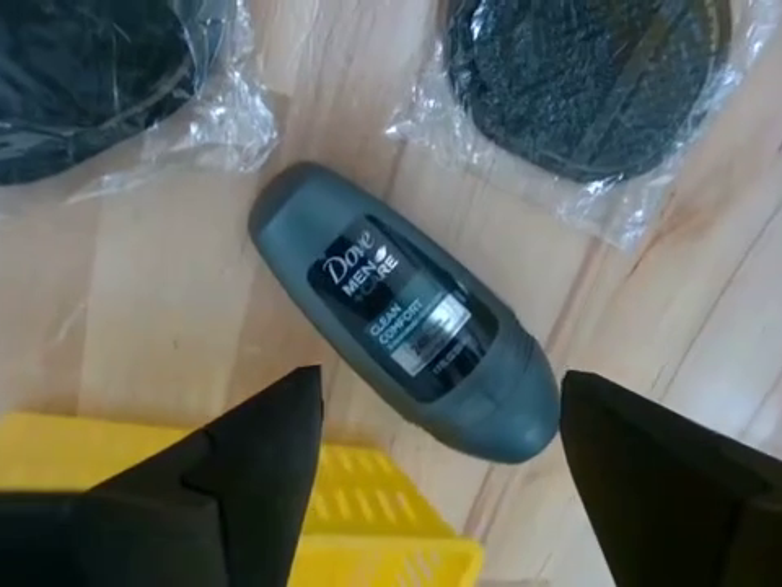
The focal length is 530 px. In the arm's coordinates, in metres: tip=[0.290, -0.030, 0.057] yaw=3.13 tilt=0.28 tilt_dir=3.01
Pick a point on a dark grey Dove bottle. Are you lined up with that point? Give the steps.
Dark grey Dove bottle: pixel (408, 333)
Going straight down, the gripper lands at: (392, 313)
Gap right in the picture ≈ 0.004 m
Gap up in the picture ≈ -0.006 m
Picture right, in the arm's axes = (cos(yaw), sin(yaw)) = (cos(3.13), sin(3.13)) = (-1.000, 0.012)
Picture up, in the arm's axes = (-sin(yaw), cos(yaw)) = (-0.012, -1.000)
Move = gap right * picture right + gap up * picture up = 0.004 * (-1.000, 0.012) + (-0.006) * (-0.012, -1.000) = (-0.004, 0.006) m
New position = tip + move = (0.290, -0.030) + (-0.004, 0.006) = (0.286, -0.024) m
Length of the move = sqrt((-0.004)^2 + 0.006^2) = 0.007 m
Lined up (within 0.02 m)? 0.007 < 0.02, so yes
